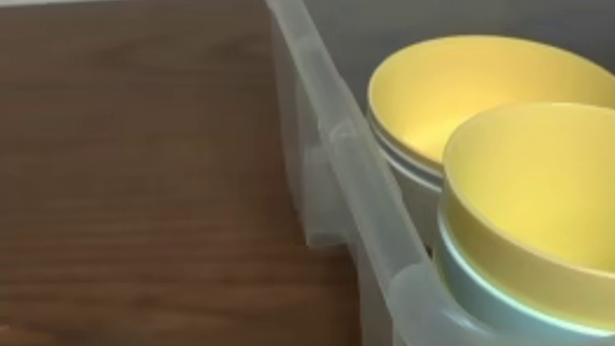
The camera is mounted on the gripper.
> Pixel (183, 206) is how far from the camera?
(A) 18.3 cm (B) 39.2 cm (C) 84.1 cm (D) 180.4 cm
B
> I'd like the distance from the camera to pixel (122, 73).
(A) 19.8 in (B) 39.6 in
A
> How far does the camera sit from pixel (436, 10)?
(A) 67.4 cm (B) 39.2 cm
B
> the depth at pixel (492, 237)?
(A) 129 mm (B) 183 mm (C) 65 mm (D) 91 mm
B
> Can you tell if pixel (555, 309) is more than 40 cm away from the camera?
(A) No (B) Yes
A
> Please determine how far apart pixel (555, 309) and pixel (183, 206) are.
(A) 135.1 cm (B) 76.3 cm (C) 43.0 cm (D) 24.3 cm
D
